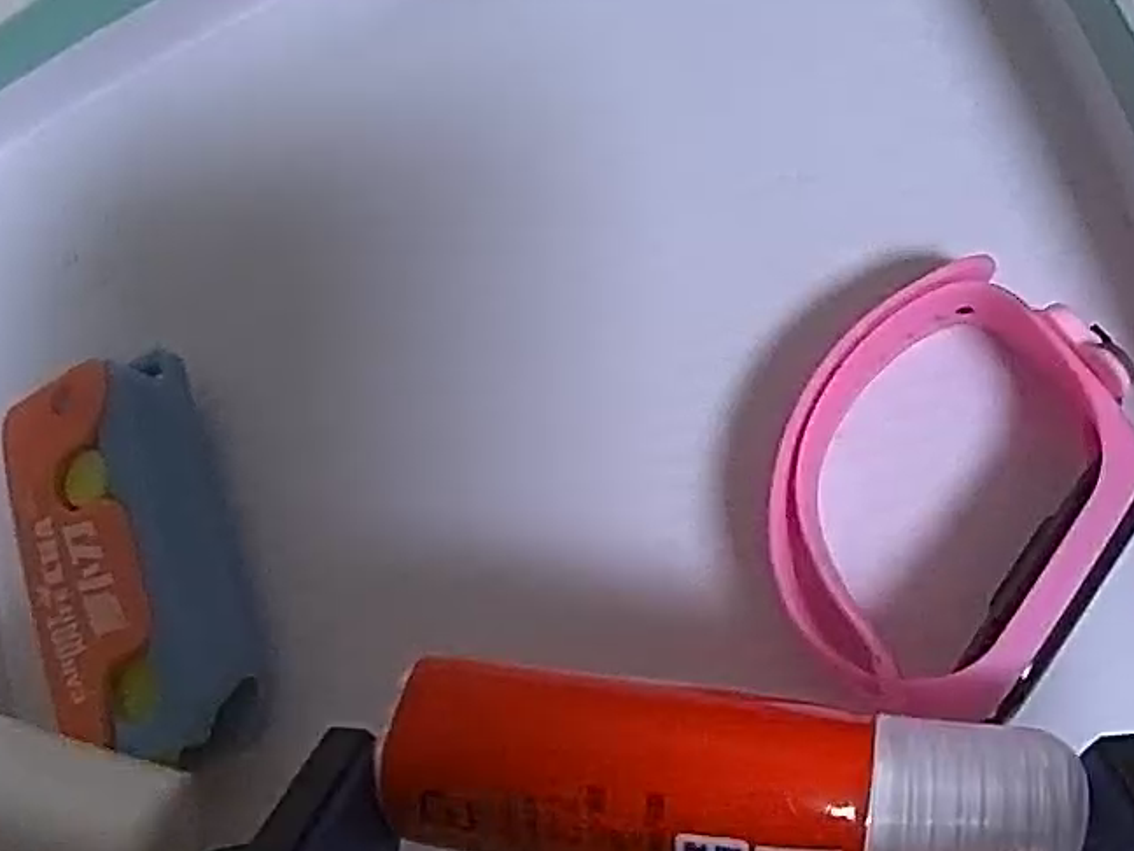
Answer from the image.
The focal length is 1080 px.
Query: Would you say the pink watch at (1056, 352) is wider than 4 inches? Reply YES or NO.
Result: NO
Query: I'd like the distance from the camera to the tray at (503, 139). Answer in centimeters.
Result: The tray at (503, 139) has a depth from the camera of 18 centimeters.
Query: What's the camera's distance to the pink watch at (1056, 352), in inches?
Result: The distance between the lens and the pink watch at (1056, 352) is 6 inches.
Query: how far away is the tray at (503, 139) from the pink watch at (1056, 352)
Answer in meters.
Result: The pink watch at (1056, 352) and the tray at (503, 139) are 0.10 meters apart.
